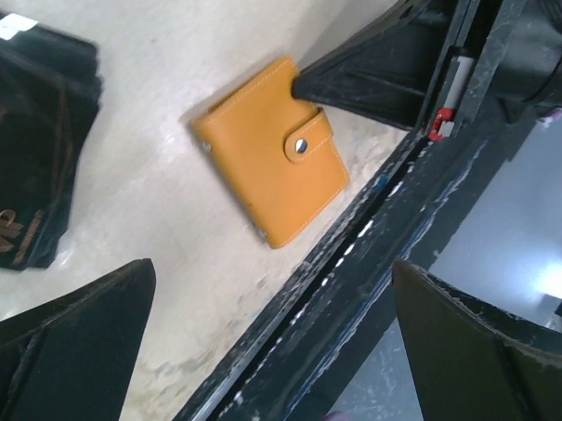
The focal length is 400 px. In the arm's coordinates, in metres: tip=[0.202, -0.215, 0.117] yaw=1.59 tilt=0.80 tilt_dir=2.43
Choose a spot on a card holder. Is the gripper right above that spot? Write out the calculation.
Card holder: at (262, 132)
Spot straight below the gripper: (170, 199)
Gap right in the image ≈ 0.056 m
Gap up in the image ≈ 0.037 m
Image right, in the arm's axes = (cos(yaw), sin(yaw)) = (cos(1.59), sin(1.59)) = (-0.019, 1.000)
Image up, in the arm's axes = (-sin(yaw), cos(yaw)) = (-1.000, -0.019)
Move = gap right × image right + gap up × image up = 0.056 × (-0.019, 1.000) + 0.037 × (-1.000, -0.019) = (-0.038, 0.055) m
Target = tip + move = (0.202, -0.215) + (-0.038, 0.055) = (0.164, -0.160) m
Length of the move = √((-0.038)² + 0.055²) = 0.067 m
Lined up (within 0.02 m)? 0.067 ≥ 0.02, so no
